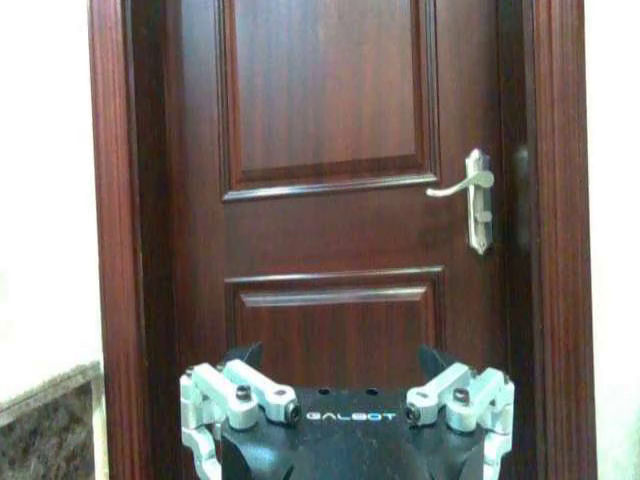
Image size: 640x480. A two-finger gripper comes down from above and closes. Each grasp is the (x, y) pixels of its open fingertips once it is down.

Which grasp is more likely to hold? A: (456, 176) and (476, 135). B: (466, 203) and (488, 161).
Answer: B

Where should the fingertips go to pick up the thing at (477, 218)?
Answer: [[468, 219], [481, 166]]

